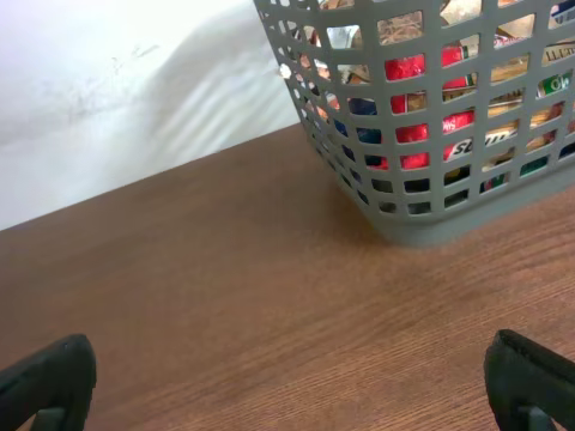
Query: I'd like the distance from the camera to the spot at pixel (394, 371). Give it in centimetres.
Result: 25.5 centimetres
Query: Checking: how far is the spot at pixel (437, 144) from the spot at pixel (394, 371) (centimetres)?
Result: 15.4 centimetres
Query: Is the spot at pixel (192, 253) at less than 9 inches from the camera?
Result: no
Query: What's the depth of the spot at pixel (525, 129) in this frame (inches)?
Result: 10.8 inches
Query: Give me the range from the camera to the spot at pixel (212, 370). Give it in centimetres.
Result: 29.7 centimetres
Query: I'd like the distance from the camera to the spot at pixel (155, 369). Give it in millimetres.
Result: 313 millimetres
